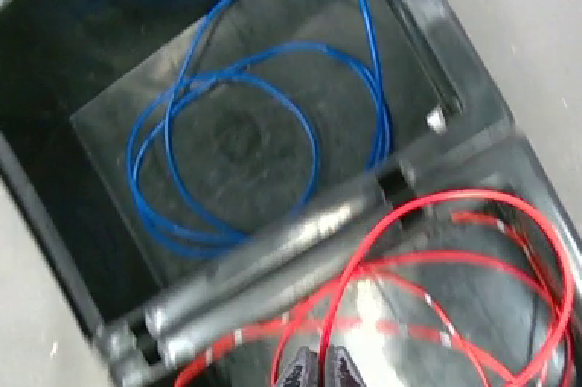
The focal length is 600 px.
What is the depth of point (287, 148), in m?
0.245
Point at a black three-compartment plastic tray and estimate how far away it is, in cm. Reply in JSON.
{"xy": [55, 54], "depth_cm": 21.9}
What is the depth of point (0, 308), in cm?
28.9
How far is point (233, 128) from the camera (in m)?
0.250
